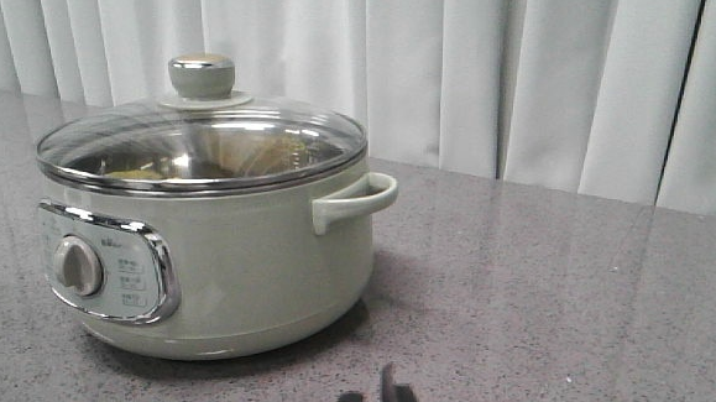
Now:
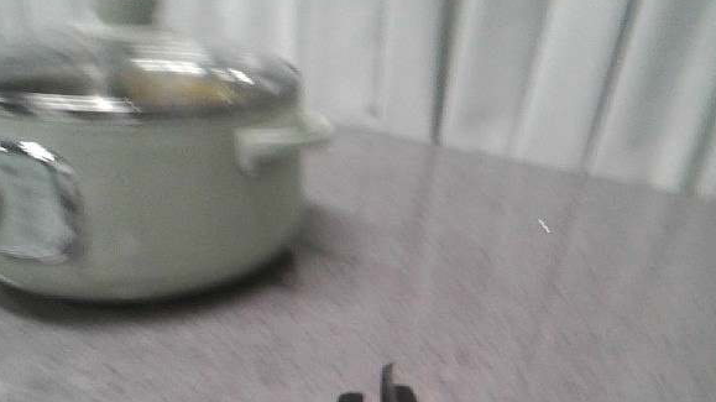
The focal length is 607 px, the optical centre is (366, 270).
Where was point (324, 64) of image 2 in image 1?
[385, 105]
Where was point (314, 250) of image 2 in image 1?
[385, 301]
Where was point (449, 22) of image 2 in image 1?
[508, 60]
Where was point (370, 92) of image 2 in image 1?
[430, 130]
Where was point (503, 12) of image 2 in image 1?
[564, 49]
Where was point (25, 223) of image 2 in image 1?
[121, 289]
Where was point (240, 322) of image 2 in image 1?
[316, 375]
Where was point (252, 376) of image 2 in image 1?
out of view
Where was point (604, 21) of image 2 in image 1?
[669, 54]
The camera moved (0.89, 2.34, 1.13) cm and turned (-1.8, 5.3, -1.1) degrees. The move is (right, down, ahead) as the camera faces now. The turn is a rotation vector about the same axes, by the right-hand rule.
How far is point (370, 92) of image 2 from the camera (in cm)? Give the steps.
In image 1: (430, 130)
Lens distortion: small
Without the rotation = (430, 130) rotated by (1.8, -5.3, 1.1) degrees = (377, 111)
Shift in y = 111 - 92 = 19 px
Pixels from centre = 111 - 270 = -159 px
Depth = (focal length · move down - pixels from centre · move ahead) / shift = (607 · 2.34 - (-159) · 1.13) / 19 = (1420.38 - (-179.67)) / 19 = 1600.05 / 19 = 84.2 cm
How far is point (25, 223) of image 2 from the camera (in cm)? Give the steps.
In image 1: (121, 289)
Lens distortion: small
Without the rotation = (121, 289) rotated by (1.8, -5.3, 1.1) degrees = (53, 265)
Shift in y = 265 - 223 = 42 px
Pixels from centre = 265 - 270 = -5 px
Depth = (focal length · move down - pixels from centre · move ahead) / shift = (607 · 2.34 - (-5) · 1.13) / 42 = (1420.38 - (-5.65)) / 42 = 1426.03 / 42 = 34.0 cm
